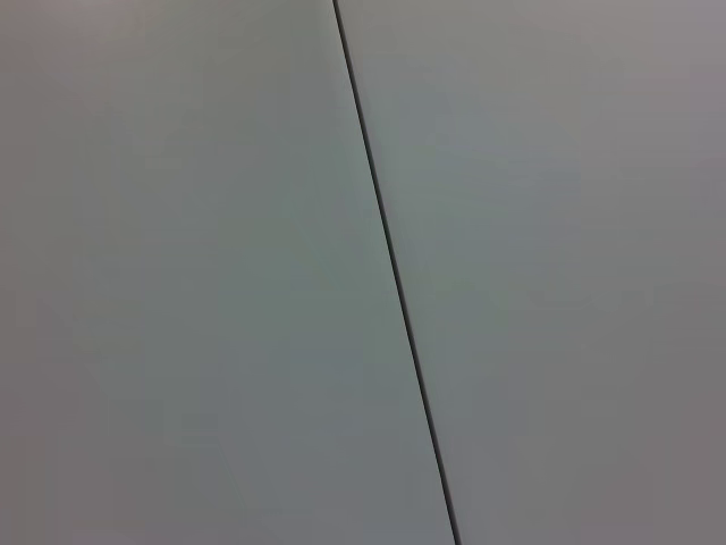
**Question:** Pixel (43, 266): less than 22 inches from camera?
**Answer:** yes

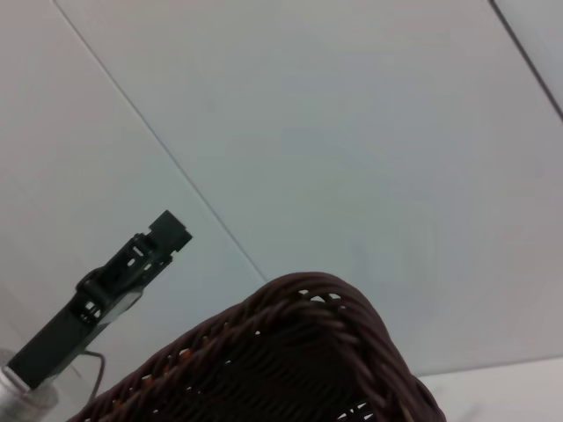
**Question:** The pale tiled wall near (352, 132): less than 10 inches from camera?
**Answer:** no

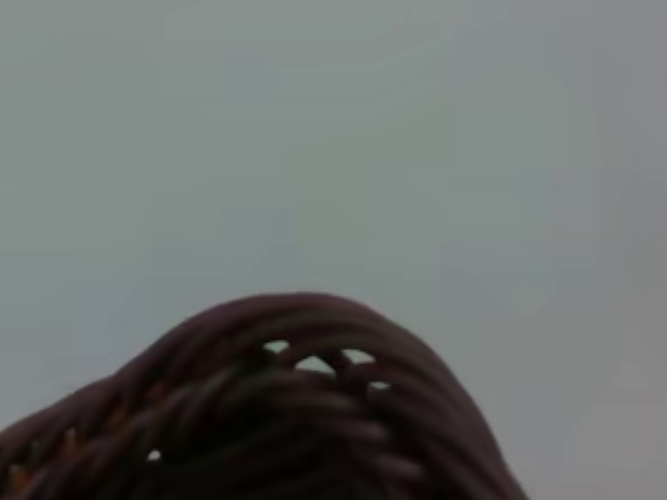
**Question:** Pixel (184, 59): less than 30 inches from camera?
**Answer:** yes

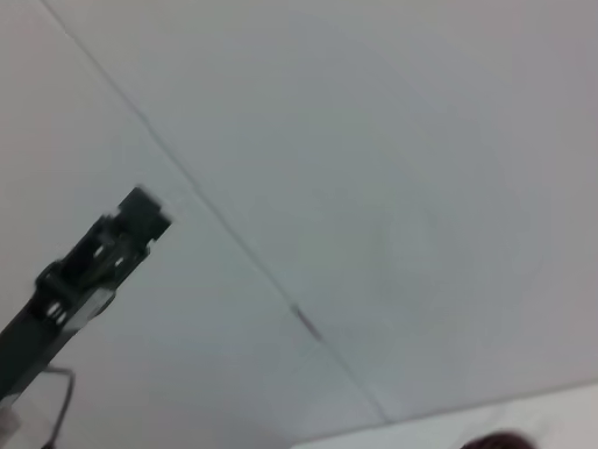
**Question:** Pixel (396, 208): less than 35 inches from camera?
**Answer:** yes

